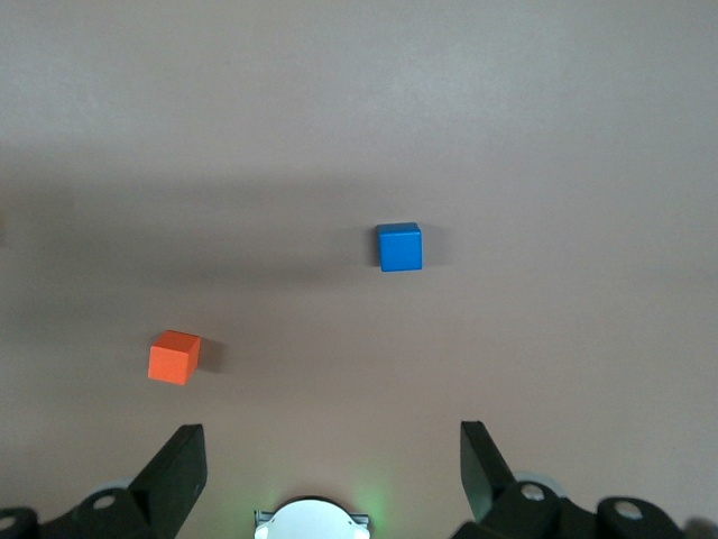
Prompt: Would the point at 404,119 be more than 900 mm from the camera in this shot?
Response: no

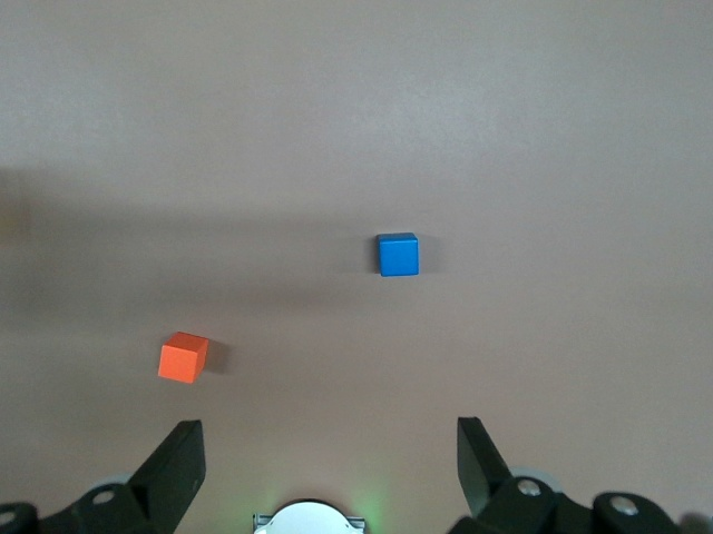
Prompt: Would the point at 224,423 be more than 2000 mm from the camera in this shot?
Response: no

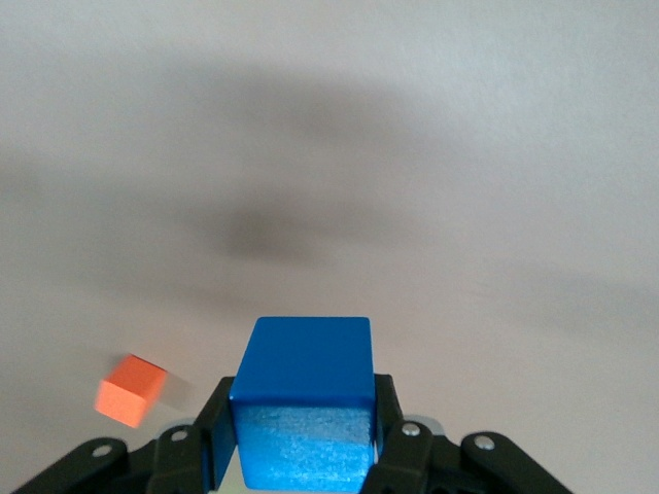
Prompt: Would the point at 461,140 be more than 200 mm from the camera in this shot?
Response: yes

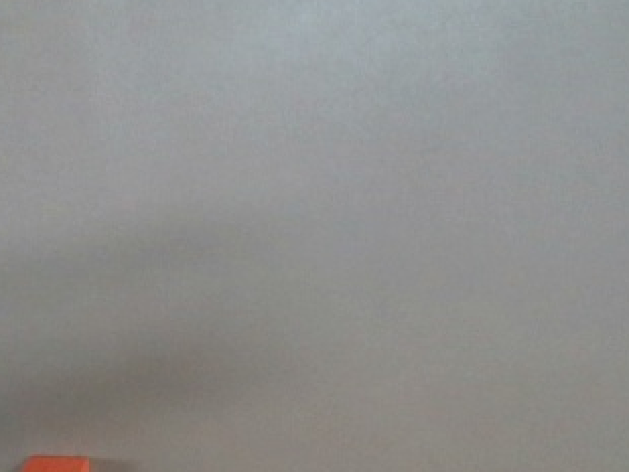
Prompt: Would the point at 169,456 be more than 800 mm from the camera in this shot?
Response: no

